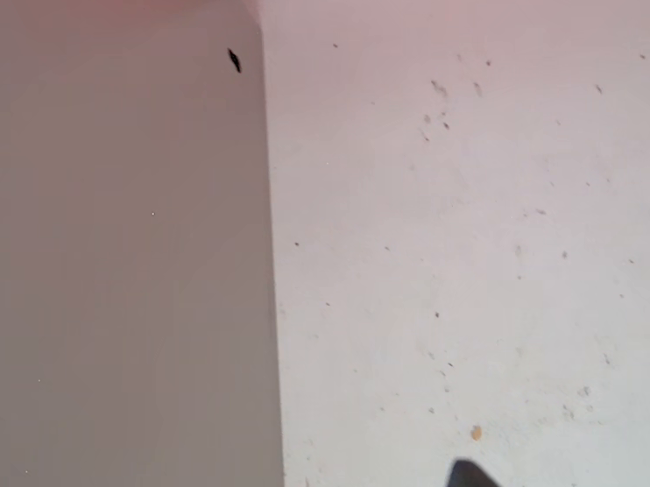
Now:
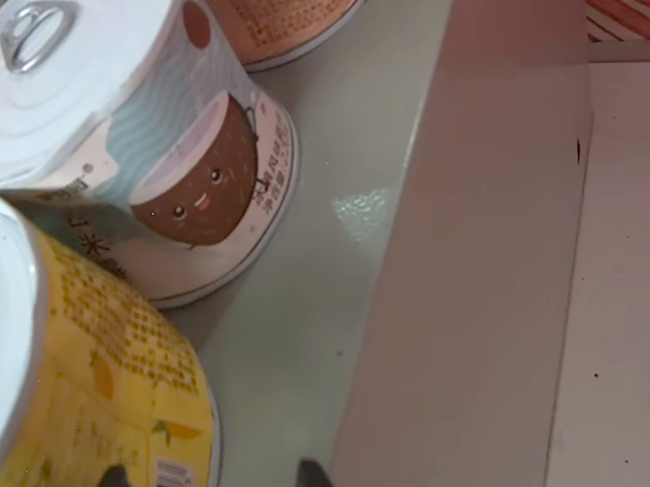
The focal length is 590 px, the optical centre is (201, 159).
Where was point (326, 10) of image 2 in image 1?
out of view
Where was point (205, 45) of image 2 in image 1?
out of view
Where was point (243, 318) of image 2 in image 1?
out of view
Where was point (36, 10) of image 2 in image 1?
out of view
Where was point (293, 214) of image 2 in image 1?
out of view
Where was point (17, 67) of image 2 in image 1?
out of view
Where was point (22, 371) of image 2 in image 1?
out of view
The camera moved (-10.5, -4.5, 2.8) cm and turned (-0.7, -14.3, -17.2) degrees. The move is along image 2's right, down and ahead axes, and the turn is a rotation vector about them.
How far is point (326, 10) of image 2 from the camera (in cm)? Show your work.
Same point in image 1: out of view, so can't triangulate
Depth by eye ≈ 18.0 cm
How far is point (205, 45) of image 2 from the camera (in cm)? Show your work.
Same point in image 1: out of view, so can't triangulate
Depth by eye ≈ 13.3 cm
